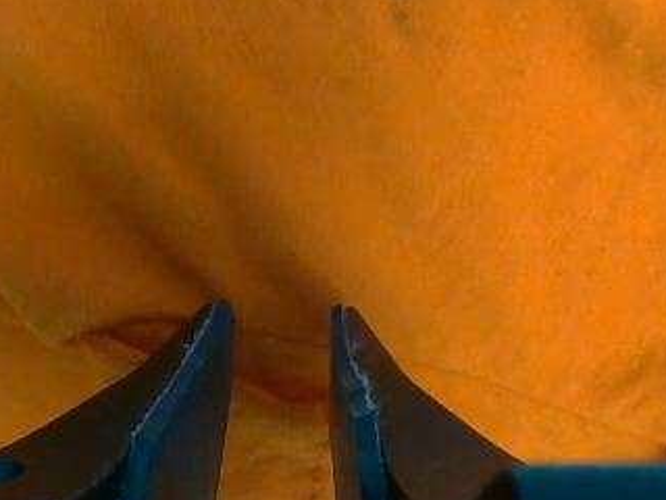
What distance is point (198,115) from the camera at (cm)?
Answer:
13.7
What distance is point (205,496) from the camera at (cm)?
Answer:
12.2
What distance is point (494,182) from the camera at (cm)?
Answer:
15.1
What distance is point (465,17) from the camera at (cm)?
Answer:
14.0
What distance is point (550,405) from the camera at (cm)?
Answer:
16.6
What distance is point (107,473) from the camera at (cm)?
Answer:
7.3
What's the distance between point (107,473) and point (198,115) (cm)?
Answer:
7.7
